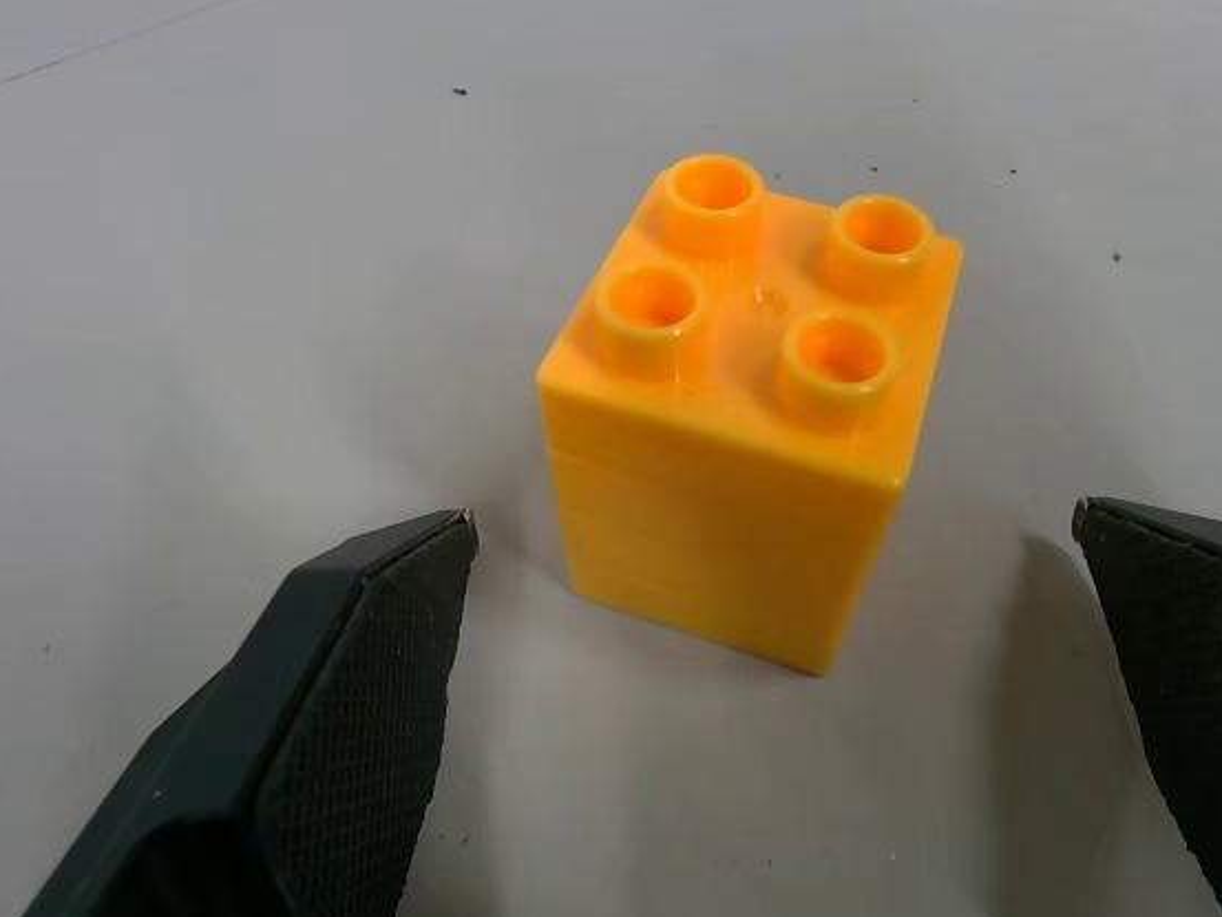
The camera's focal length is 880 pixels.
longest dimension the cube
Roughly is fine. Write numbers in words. five centimetres
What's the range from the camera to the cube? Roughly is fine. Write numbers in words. seven centimetres
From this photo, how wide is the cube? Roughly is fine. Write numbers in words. three centimetres
